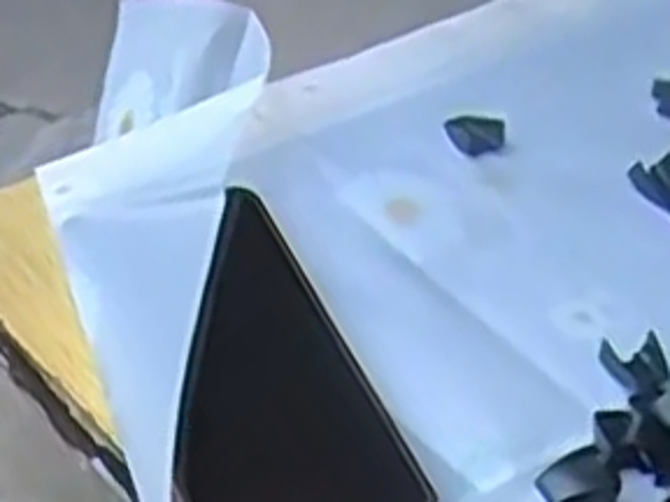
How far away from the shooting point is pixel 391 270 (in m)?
0.52

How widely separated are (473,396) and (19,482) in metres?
0.59

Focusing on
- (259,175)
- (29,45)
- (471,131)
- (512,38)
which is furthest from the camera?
(29,45)

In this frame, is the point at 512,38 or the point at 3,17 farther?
the point at 3,17

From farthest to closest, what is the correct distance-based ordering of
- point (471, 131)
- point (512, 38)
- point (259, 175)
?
point (512, 38) > point (471, 131) > point (259, 175)

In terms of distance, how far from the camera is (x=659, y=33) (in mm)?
668

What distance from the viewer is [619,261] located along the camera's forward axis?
551mm

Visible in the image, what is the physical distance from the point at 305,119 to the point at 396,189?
5.2 centimetres

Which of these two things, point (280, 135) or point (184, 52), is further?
point (184, 52)

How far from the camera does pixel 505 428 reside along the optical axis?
470 millimetres

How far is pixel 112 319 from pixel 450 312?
4.85 inches

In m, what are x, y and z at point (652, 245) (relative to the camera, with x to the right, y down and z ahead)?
(0.122, -0.002, 0.561)

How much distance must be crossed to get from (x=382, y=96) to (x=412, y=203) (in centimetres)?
6.9

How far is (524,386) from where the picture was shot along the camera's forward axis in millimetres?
487

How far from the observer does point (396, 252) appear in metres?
0.53

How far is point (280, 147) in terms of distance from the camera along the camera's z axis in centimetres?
56.5

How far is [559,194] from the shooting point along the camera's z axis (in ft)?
1.91

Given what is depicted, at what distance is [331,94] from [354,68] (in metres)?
0.03

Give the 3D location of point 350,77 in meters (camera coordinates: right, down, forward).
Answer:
(0.006, -0.075, 0.619)

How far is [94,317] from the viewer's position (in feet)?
1.56

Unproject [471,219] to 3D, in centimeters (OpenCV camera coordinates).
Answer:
(5.3, -1.2, 56.1)

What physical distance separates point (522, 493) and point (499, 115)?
207mm

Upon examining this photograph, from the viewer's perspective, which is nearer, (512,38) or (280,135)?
(280,135)
